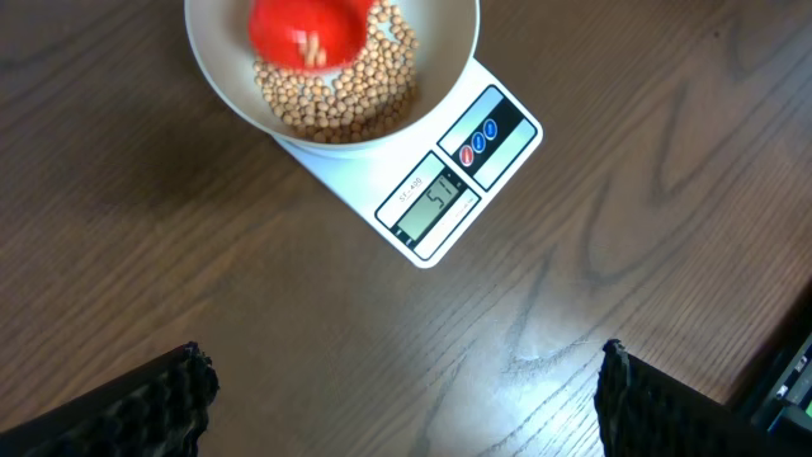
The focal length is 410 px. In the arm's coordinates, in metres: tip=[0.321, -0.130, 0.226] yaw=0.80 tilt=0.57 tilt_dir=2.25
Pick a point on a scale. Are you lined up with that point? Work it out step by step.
Scale: pixel (421, 188)
Going straight down, the gripper lands at: (383, 304)
Offset right in the image ≈ 0.027 m
Offset up in the image ≈ 0.088 m
Image right, in the arm's axes = (cos(yaw), sin(yaw)) = (cos(0.80), sin(0.80)) = (0.697, 0.717)
Image up, in the arm's axes = (-sin(yaw), cos(yaw)) = (-0.717, 0.697)
Move = offset right × image right + offset up × image up = 0.027 × (0.697, 0.717) + 0.088 × (-0.717, 0.697) = (-0.044, 0.081) m
Goal = tip + move = (0.321, -0.130) + (-0.044, 0.081) = (0.277, -0.049) m
Length of the move = √((-0.044)² + 0.081²) = 0.092 m
Lined up (within 0.02 m)? 0.092 ≥ 0.02, so no
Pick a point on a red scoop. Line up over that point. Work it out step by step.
Red scoop: pixel (283, 18)
Going straight down, the gripper lands at: (383, 304)
Offset right in the image ≈ -0.059 m
Offset up in the image ≈ 0.156 m
Image right, in the arm's axes = (cos(yaw), sin(yaw)) = (cos(0.80), sin(0.80)) = (0.697, 0.717)
Image up, in the arm's axes = (-sin(yaw), cos(yaw)) = (-0.717, 0.697)
Move = offset right × image right + offset up × image up = -0.059 × (0.697, 0.717) + 0.156 × (-0.717, 0.697) = (-0.153, 0.066) m
Goal = tip + move = (0.321, -0.130) + (-0.153, 0.066) = (0.168, -0.064) m
Length of the move = √((-0.153)² + 0.066²) = 0.167 m
Lined up to begin with (within 0.02 m)? 0.167 ≥ 0.02, so no
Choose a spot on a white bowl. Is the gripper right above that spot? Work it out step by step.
White bowl: pixel (438, 64)
Going straight down, the gripper lands at: (383, 304)
Offset right in the image ≈ 0.032 m
Offset up in the image ≈ 0.164 m
Image right, in the arm's axes = (cos(yaw), sin(yaw)) = (cos(0.80), sin(0.80)) = (0.697, 0.717)
Image up, in the arm's axes = (-sin(yaw), cos(yaw)) = (-0.717, 0.697)
Move = offset right × image right + offset up × image up = 0.032 × (0.697, 0.717) + 0.164 × (-0.717, 0.697) = (-0.095, 0.137) m
Goal = tip + move = (0.321, -0.130) + (-0.095, 0.137) = (0.226, 0.007) m
Length of the move = √((-0.095)² + 0.137²) = 0.167 m
Lined up (within 0.02 m)? 0.167 ≥ 0.02, so no
